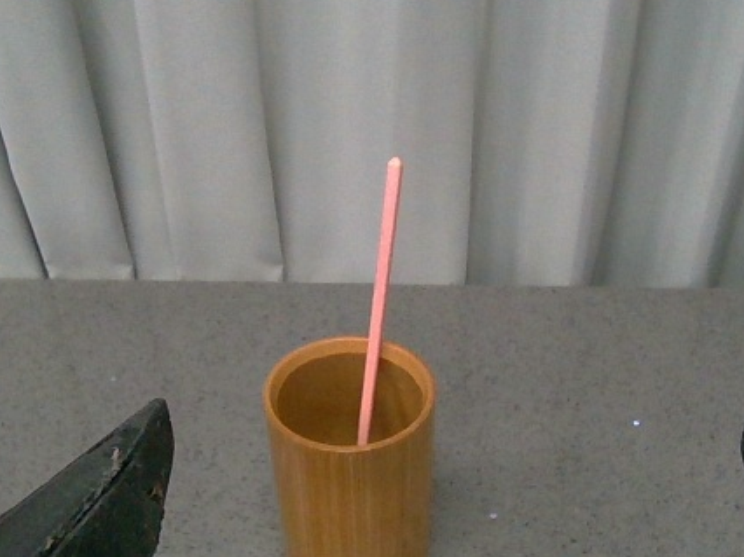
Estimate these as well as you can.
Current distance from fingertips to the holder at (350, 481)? 0.227 metres
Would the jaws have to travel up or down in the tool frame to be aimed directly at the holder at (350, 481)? down
